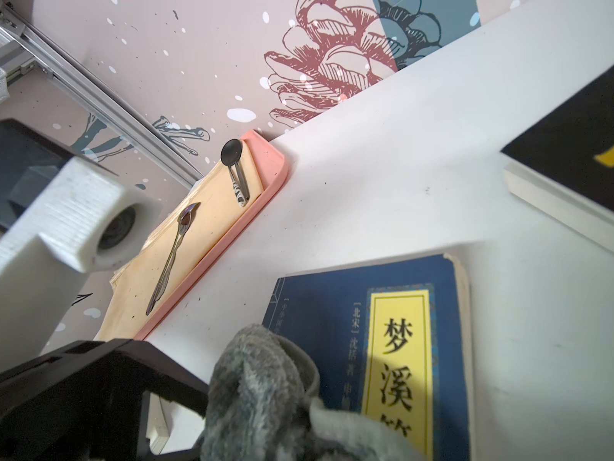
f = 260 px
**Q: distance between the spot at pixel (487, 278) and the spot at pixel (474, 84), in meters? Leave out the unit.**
0.142

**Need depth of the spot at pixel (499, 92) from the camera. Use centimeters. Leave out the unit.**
15.8

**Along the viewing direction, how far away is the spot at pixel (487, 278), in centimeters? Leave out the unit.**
9.5

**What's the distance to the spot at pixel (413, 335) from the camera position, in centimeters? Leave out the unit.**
9.4

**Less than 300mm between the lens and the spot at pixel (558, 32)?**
yes

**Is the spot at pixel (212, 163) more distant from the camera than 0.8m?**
no

